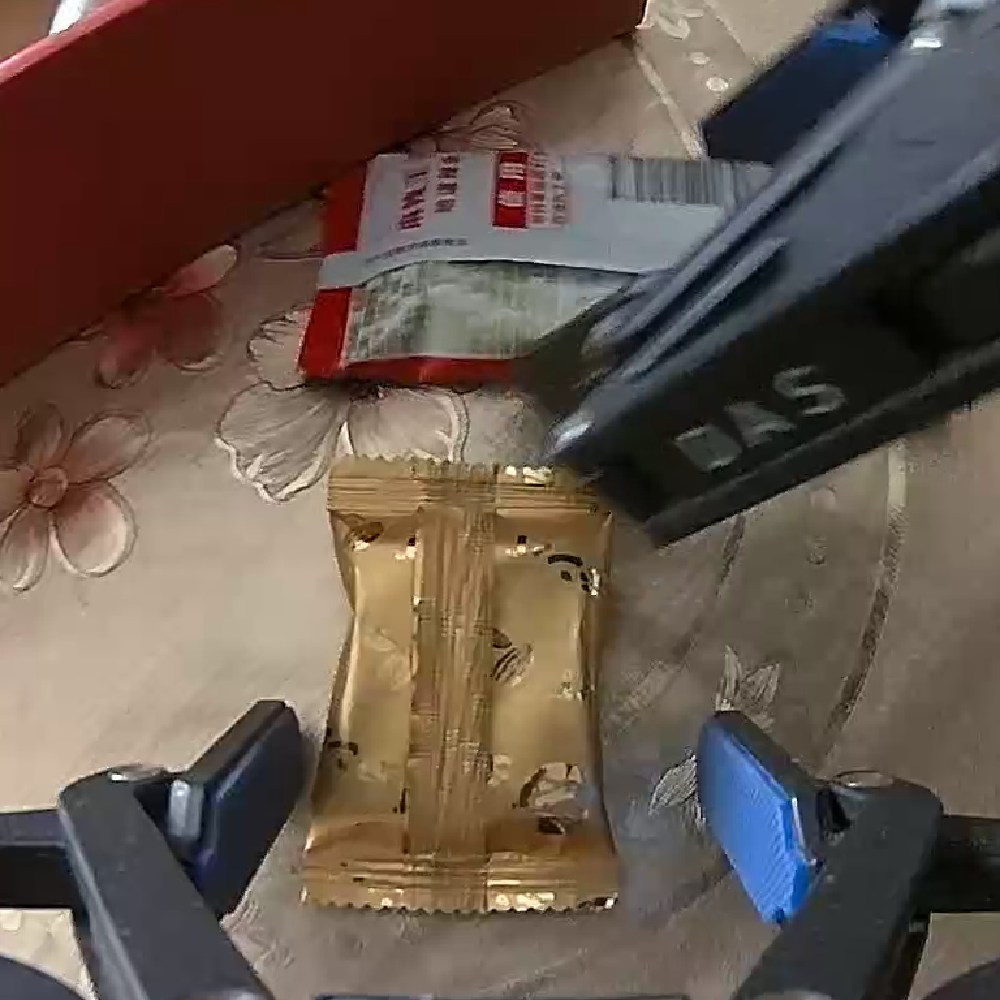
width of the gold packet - 40 mm
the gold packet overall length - 71 mm
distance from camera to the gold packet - 144 mm
